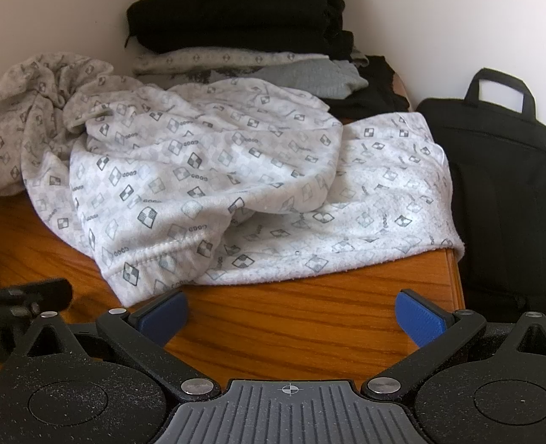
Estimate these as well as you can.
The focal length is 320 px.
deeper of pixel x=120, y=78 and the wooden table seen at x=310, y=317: Pixel x=120, y=78.
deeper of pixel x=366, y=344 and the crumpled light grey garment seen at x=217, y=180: The crumpled light grey garment seen at x=217, y=180.
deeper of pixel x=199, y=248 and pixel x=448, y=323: Pixel x=199, y=248.
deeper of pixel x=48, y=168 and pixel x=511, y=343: Pixel x=48, y=168.
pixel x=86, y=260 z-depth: 16.5 cm.
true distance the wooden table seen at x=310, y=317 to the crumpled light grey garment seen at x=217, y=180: 8.6 cm.
